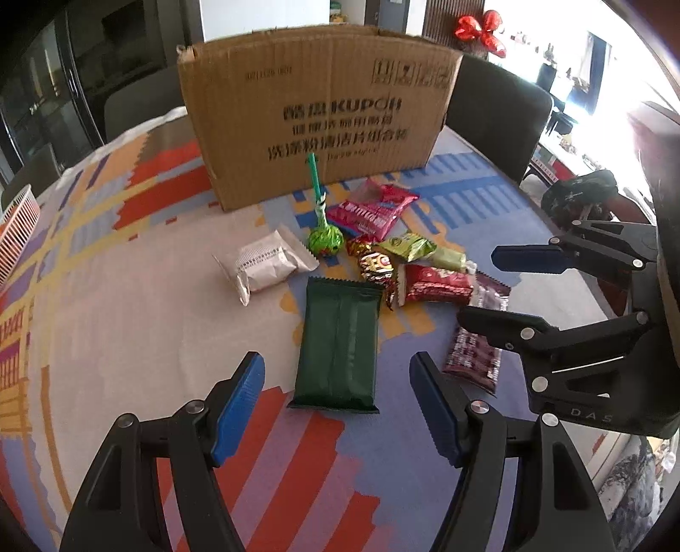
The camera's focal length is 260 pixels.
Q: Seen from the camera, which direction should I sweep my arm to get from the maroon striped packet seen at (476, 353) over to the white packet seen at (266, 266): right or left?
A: Left
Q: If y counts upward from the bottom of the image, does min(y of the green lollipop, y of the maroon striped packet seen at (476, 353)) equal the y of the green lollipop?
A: No
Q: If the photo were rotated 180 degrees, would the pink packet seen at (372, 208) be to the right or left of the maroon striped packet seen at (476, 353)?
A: Right
